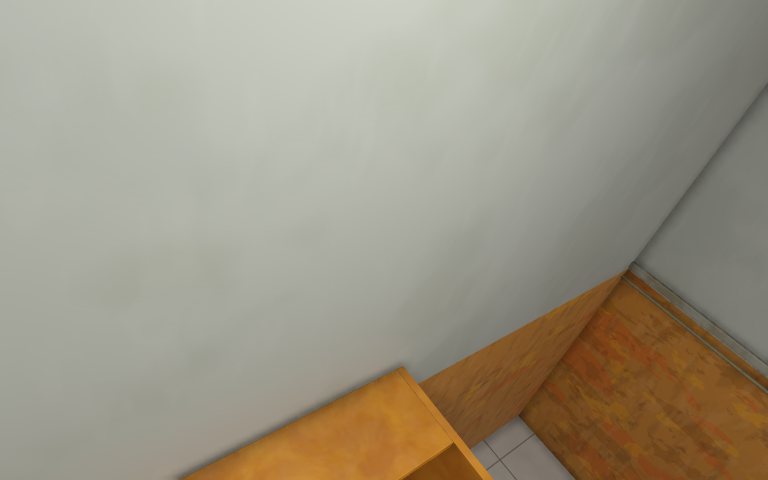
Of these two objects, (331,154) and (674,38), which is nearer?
(331,154)

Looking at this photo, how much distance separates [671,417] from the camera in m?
1.950

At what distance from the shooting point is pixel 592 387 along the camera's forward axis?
220.4 cm

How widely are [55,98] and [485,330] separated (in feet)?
3.855

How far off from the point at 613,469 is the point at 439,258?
1.848 m

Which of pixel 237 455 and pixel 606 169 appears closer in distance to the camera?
pixel 237 455

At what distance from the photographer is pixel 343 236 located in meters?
0.714

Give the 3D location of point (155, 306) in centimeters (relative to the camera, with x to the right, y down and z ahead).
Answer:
(-26.2, 7.6, 58.4)

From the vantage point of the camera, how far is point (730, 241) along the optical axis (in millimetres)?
1640

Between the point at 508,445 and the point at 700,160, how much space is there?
1578 millimetres

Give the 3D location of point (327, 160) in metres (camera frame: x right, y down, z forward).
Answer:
(-0.067, -0.094, 0.598)

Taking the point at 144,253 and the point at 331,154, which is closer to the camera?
the point at 144,253

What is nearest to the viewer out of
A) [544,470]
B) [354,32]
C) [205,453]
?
[354,32]

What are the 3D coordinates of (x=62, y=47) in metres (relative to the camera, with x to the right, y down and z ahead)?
(-0.231, -0.138, 0.365)

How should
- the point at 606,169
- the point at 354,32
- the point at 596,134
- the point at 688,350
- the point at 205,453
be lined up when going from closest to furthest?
the point at 354,32 → the point at 205,453 → the point at 596,134 → the point at 606,169 → the point at 688,350

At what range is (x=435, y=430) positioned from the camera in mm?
1060

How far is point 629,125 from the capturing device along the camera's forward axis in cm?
106.6

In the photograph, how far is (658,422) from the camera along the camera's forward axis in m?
1.998

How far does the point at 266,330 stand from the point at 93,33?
475 mm

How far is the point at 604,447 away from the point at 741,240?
1.113 m

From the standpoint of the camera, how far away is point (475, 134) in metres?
0.747

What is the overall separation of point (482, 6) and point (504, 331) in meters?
1.077

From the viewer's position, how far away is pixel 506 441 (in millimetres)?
2482
